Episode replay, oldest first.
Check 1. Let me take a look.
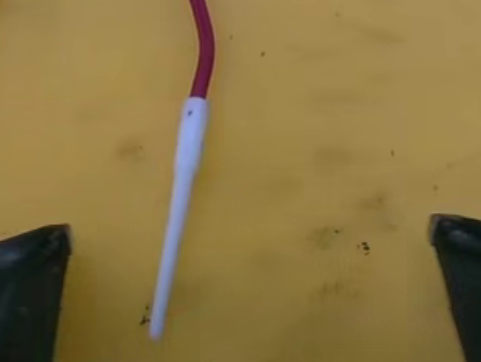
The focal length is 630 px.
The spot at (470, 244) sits 97 millimetres from the camera.
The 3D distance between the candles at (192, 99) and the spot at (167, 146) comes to 11 millimetres.
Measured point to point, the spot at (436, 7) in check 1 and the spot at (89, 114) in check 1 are 84 millimetres apart.
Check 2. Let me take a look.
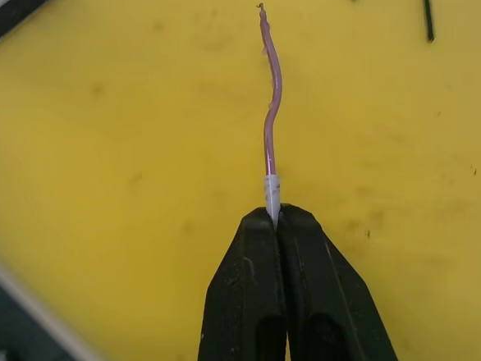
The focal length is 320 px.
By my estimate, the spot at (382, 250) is 131 millimetres from the camera.
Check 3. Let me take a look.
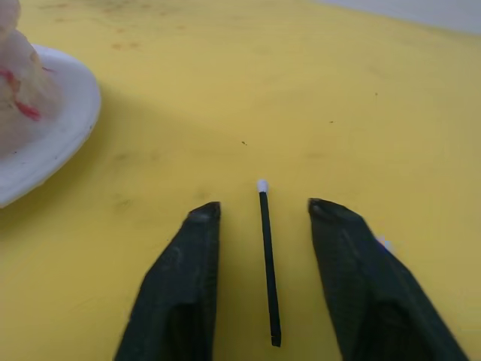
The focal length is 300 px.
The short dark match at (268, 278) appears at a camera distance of 90 millimetres.
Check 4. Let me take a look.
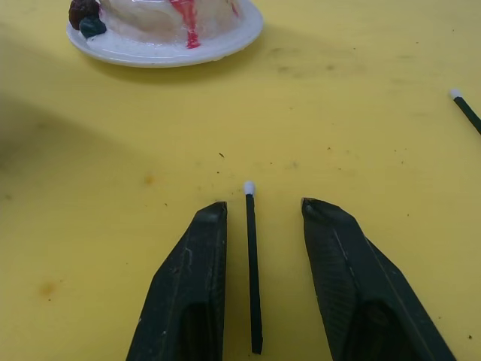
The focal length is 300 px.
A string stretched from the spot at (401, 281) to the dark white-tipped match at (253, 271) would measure 43 millimetres.
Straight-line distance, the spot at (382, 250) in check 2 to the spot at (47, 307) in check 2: 137 millimetres.
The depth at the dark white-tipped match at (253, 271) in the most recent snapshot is 92 millimetres.
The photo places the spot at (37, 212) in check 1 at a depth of 108 millimetres.
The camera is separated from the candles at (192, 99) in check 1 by 121 millimetres.
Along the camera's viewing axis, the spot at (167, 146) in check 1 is 118 millimetres out.
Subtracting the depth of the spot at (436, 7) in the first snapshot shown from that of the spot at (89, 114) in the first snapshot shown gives -28 millimetres.
